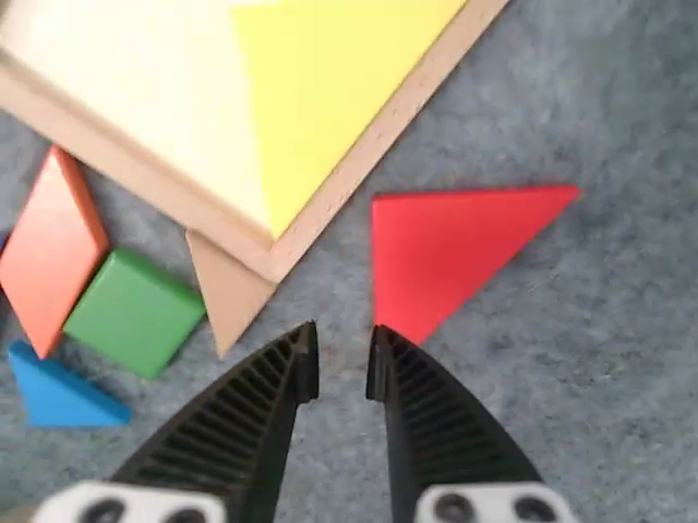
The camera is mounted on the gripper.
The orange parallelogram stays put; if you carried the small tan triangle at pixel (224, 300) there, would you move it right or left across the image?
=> left
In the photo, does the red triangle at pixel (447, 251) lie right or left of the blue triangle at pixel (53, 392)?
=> right
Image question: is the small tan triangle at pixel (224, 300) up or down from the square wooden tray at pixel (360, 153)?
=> down
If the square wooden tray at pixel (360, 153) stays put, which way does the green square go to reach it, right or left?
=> right
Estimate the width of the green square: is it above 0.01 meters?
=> yes
